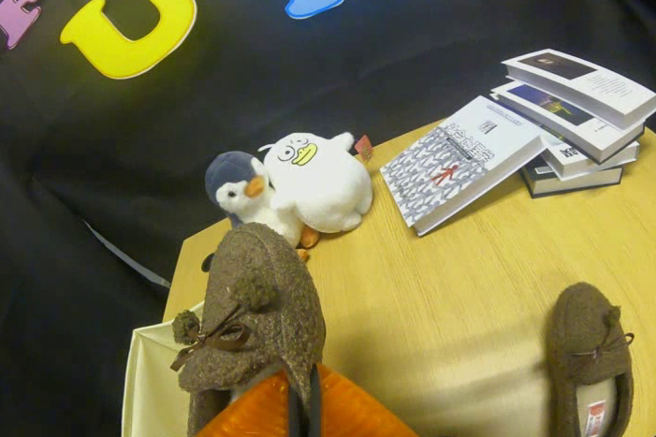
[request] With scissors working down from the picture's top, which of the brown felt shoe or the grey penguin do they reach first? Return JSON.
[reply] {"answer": "the grey penguin"}
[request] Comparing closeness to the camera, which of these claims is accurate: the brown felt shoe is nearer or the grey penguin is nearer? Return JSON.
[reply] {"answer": "the brown felt shoe is nearer"}
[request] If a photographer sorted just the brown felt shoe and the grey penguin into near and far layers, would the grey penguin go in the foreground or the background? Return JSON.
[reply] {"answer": "the background"}
